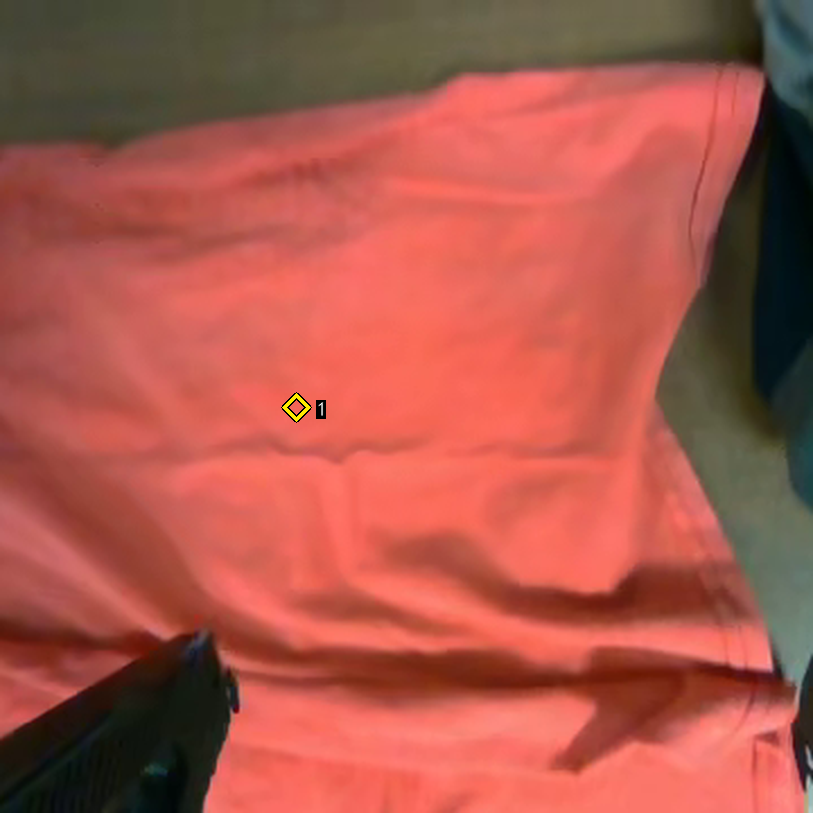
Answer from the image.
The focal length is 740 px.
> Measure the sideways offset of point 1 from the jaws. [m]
0.090m left.
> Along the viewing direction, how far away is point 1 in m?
0.302m.
